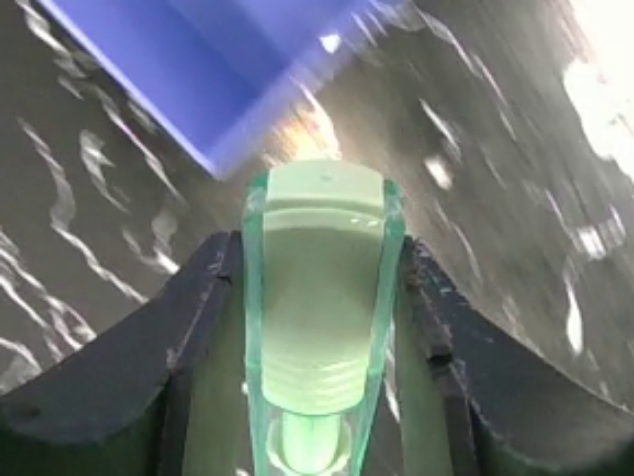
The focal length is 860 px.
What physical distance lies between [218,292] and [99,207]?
0.220 m

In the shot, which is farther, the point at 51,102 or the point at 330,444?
the point at 51,102

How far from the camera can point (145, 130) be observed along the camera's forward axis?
12.11 inches

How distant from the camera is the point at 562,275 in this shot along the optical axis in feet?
0.987

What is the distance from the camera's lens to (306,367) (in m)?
0.145

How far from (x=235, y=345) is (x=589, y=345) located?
23.1 cm

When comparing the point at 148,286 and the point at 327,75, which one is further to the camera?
the point at 148,286

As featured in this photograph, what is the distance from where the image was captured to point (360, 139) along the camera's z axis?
0.972 ft

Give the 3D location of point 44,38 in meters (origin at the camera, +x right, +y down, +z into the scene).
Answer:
(-0.098, -0.072, 0.302)

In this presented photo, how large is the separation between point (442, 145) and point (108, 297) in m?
0.139

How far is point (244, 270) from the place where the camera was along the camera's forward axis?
129mm

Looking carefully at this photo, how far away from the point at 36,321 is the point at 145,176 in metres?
0.076

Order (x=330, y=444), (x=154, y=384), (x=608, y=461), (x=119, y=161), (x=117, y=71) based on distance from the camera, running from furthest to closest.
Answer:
(x=119, y=161) > (x=117, y=71) > (x=330, y=444) > (x=154, y=384) > (x=608, y=461)

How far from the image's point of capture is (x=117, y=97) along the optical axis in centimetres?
30.5

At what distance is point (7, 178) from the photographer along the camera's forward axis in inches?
12.69

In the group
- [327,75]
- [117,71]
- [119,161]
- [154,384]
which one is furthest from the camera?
[119,161]

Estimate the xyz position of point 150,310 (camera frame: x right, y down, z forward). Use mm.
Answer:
(-20, 9, 106)

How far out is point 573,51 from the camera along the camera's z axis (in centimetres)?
27.5

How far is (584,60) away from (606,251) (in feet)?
0.220

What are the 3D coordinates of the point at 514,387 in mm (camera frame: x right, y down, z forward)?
(19, 14, 83)

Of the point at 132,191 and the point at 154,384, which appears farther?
the point at 132,191

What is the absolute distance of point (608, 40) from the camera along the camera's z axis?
0.272 metres

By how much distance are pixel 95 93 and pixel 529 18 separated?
6.08 inches
